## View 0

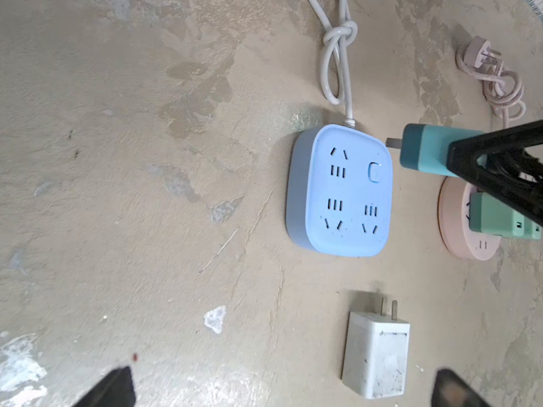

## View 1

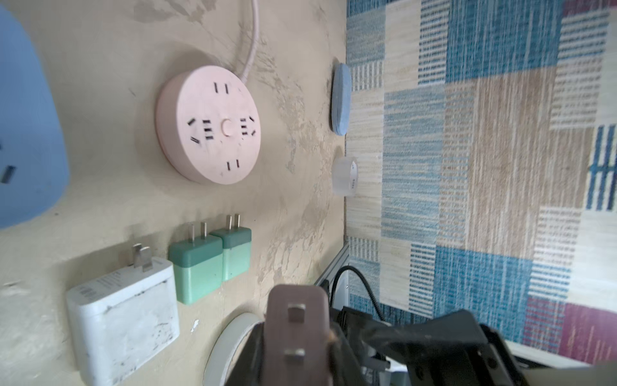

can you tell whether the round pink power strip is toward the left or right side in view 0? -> right
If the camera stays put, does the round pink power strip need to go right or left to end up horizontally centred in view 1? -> right
